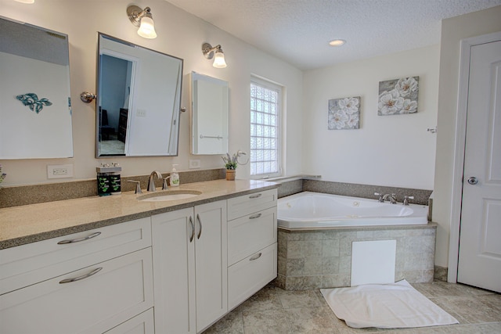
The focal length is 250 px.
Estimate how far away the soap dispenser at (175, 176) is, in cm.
201.0
